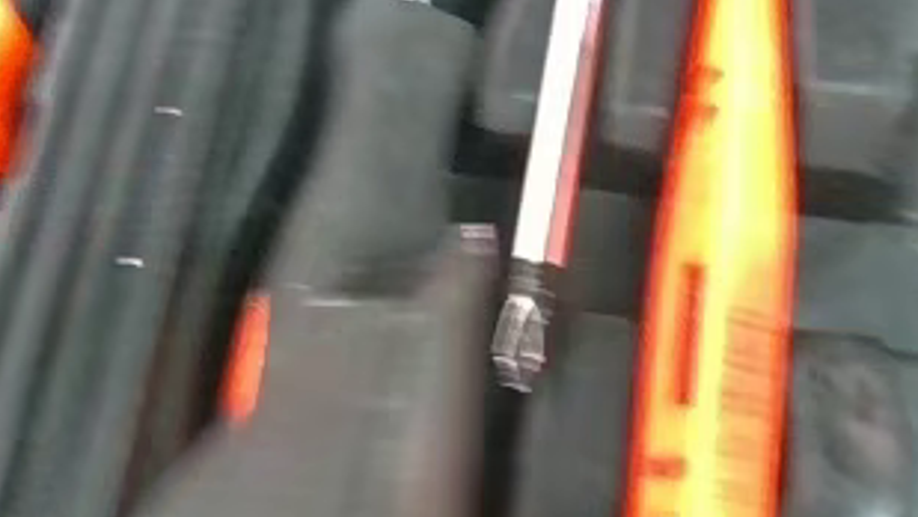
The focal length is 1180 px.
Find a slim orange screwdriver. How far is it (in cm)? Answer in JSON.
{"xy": [717, 334], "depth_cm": 13.2}
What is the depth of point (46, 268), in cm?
12.8
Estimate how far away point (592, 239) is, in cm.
15.1
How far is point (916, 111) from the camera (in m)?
0.149
